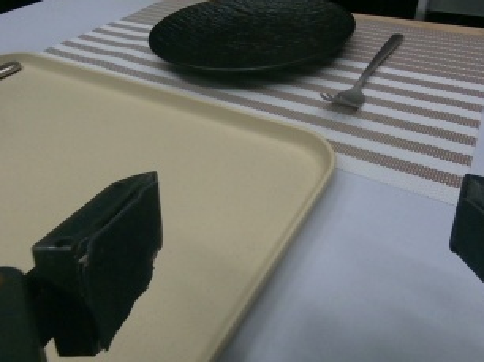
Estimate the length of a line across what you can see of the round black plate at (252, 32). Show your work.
Physical size ≈ 20.2 cm
Opposite edges: (151, 32), (351, 32)
Apparent size = 351 - 151 = 200 px
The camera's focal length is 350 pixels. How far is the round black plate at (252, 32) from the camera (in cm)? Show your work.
Distance from the camera = focal length · physical size / apparent size = 350 · 20.2 / 200 = 35.4 cm
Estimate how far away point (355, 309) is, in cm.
15.1
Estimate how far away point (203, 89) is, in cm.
30.2
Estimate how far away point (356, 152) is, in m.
0.23
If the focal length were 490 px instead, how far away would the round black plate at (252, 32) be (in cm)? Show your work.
Distance from the camera = focal length · physical size / apparent size = 490 · 20.2 / 200 = 49.5 cm
